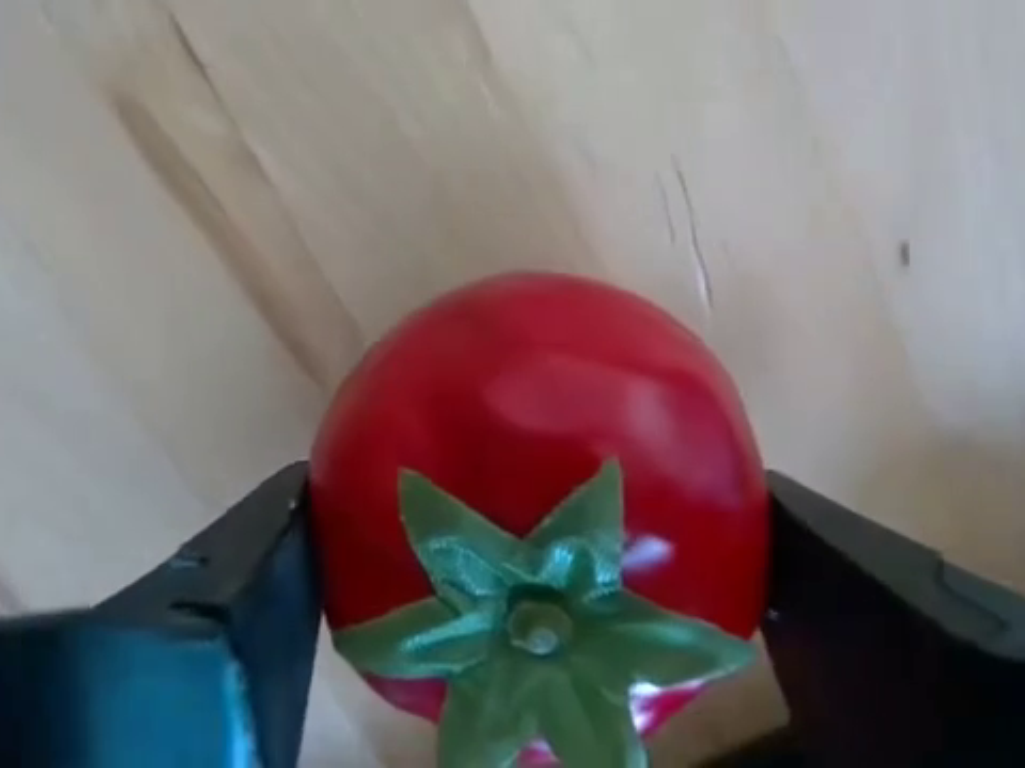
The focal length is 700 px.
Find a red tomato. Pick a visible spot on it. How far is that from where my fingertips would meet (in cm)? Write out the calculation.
Where the fingertips would meet: pixel (565, 500), depth: about 10.9 cm
Red tomato: pixel (539, 502), depth: about 8.1 cm
Forward = object depth - fingertip depth = 8.1 - 10.9 = -2.8 cm
Right of the fingertips: about -0.6 cm
Down from the fingertips: about -0.5 cm
Straight-line distance = sqrt(forward^2 + right^2 + down^2) = sqrt((-2.8)^2 + (-0.6)^2 + (-0.5)^2) = 2.9 cm
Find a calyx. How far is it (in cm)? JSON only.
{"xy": [532, 609], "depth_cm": 7.9}
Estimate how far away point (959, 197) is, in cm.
12.4
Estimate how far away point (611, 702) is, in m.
0.077
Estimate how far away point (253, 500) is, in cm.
8.9
